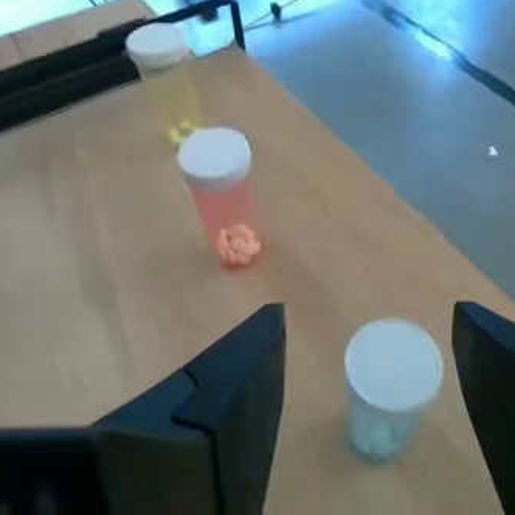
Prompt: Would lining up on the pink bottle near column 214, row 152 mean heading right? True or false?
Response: False

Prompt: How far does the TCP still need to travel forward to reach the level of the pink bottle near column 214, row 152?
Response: 8.7 cm

